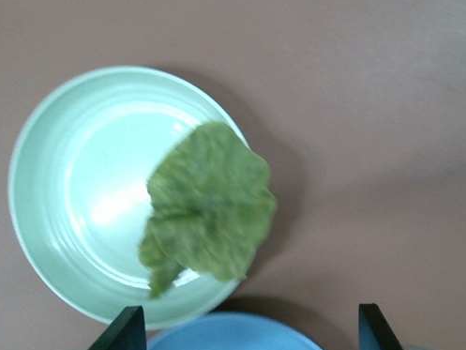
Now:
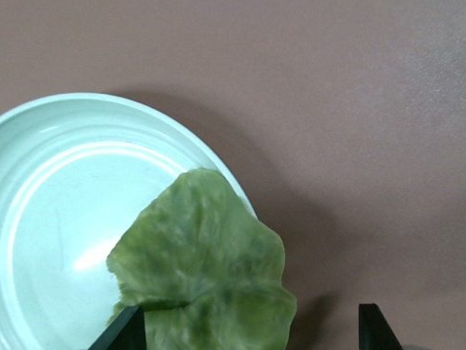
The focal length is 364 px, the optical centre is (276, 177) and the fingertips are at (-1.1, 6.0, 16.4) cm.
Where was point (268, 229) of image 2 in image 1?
[259, 157]
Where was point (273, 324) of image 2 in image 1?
[261, 218]
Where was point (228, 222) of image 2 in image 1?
[230, 156]
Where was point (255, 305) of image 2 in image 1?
[249, 207]
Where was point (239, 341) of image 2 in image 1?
[239, 228]
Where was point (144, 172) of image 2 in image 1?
[169, 124]
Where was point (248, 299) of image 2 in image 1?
[244, 204]
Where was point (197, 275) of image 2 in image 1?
[208, 192]
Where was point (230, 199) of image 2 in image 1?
[232, 141]
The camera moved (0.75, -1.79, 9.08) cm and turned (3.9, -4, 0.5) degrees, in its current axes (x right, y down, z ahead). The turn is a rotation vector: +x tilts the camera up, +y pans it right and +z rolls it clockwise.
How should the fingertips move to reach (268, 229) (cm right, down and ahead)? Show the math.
Match in image 1: (259, 157)
Lens distortion: small
With the camera's turn undone = (259, 157) rotated by (-3.9, 4, -0.5) degrees = (284, 182)
Parallax in y = 182 - 229 = -47 px
Pixels from centre = 182 - 177 = 5 px
Depth = (focal length * move down - pixels from centre * move ahead) / parallax = (364 * (-1.79) - 5 * 9.08) / (-47) = (-651.56 - 45.4) / (-47) = -696.96 / (-47) = 14.8 cm
Right of the camera = (x - centre x) * depth / focal length = (268 - 276) * 14.8 / 364 = -0.3 cm
Down from the camera = (y - centre y) * depth / focal length = (229 - 177) * 14.8 / 364 = 2.1 cm
Offset = (right, down, depth) - fingertips = (-0.3, 2.1, 14.8) - (-1.1, 6.0, 16.4) = (0.8, -3.9, -1.6) cm
Between the fingers? no
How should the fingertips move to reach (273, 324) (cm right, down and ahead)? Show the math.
Match in image 1: (261, 218)
Lens distortion: small
With the camera's turn undone = (261, 218) rotated by (-3.9, 4, -0.5) degrees = (287, 243)
Parallax in y = 243 - 324 = -81 px
Pixels from centre = 243 - 177 = 66 px
Depth = (focal length * move down - pixels from centre * move ahead) / parallax = (364 * (-1.79) - 66 * 9.08) / (-81) = (-651.56 - 599.28) / (-81) = -1250.84 / (-81) = 15.4 cm
Right of the camera = (x - centre x) * depth / focal length = (273 - 276) * 15.4 / 364 = -0.1 cm
Down from the camera = (y - centre y) * depth / focal length = (324 - 177) * 15.4 / 364 = 6.2 cm
Offset = (right, down, depth) - fingertips = (-0.1, 6.2, 15.4) - (-1.1, 6.0, 16.4) = (1.0, 0.2, -1.0) cm
Between the fingers? yes
